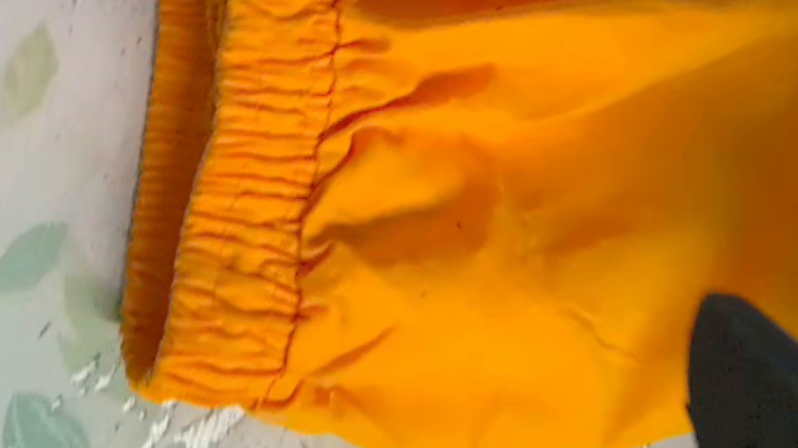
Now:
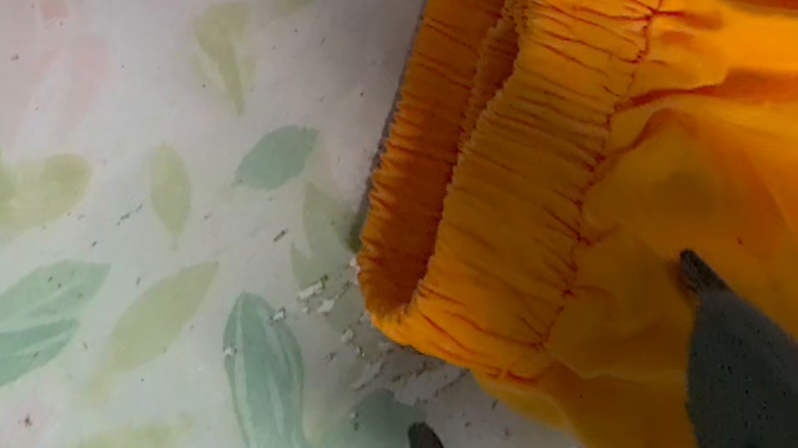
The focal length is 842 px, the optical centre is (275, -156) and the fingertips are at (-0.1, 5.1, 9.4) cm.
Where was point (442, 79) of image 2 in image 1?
[177, 145]
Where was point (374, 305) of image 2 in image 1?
[131, 373]
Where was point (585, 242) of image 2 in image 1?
[306, 267]
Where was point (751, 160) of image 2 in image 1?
[458, 150]
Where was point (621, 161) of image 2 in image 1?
[330, 185]
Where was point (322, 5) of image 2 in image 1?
[51, 105]
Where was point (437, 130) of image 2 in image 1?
[176, 193]
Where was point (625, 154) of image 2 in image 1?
[333, 177]
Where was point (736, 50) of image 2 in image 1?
[421, 60]
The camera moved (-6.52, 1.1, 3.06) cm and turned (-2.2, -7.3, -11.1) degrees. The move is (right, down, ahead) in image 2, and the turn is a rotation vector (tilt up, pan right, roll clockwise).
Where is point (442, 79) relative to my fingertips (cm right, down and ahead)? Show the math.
In image 1: (177, 145)
Lens distortion: small
Corrected for the turn = (177, 145) rotated by (2.2, 7.3, 11.1) degrees = (233, 93)
Disparity in x = 233 − 442 = -209 px
Pixels from centre = 233 − 275 = -42 px
Depth = (focal length × move right − pixels from centre × move ahead) / disparity = (842 × (-6.52) − (-42) × 3.06) / (-209) = (-5489.84 − (-128.52)) / (-209) = -5361.32 / (-209) = 25.7 cm
Right of the camera ≈ 5.1 cm
Down from the camera ≈ 6.6 cm
Offset = (right, down, depth) − fingertips = (5.1, 6.6, 25.7) − (-0.1, 5.1, 9.4) = (5.2, 1.5, 16.3) cm
Between the fingers? no
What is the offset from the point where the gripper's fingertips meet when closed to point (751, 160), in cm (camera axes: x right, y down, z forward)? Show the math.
In image 1: (458, 150)
Lens distortion: small
Corrected for the turn = (458, 150) rotated by (2.2, 7.3, 11.1) degrees = (509, 163)
Disparity in x = 509 − 751 = -242 px
Pixels from centre = 509 − 275 = 234 px
Depth = (focal length × move right − pixels from centre × move ahead) / disparity = (842 × (-6.52) − 234 × 3.06) / (-242) = (-5489.84 − 716.04) / (-242) = -6205.88 / (-242) = 25.6 cm
Right of the camera ≈ 14.5 cm
Down from the camera ≈ 9.0 cm
Offset = (right, down, depth) − fingertips = (14.5, 9.0, 25.6) − (-0.1, 5.1, 9.4) = (14.6, 3.9, 16.2) cm
Between the fingers? no
